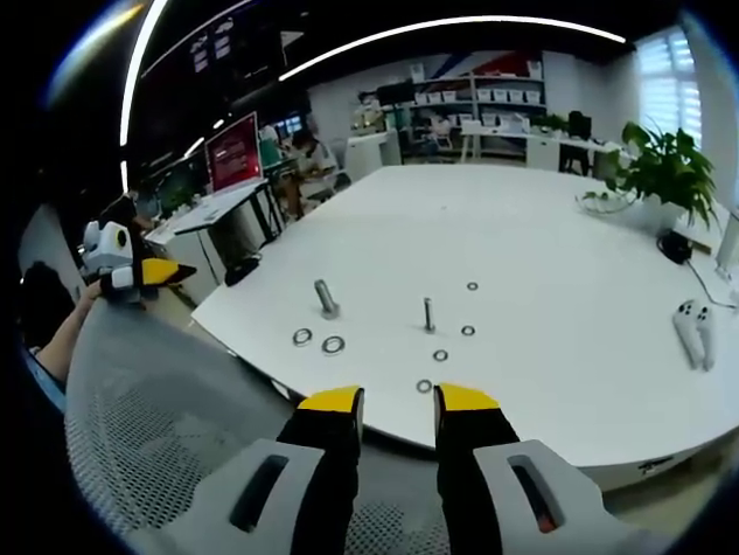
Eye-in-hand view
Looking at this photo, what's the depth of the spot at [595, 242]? 15.9 in
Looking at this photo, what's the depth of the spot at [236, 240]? 93.4 in
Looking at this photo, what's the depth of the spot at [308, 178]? 99.6 in
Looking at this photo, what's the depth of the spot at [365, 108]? 178.3 in
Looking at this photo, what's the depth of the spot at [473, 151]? 158.4 in
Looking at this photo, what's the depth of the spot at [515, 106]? 144.0 in
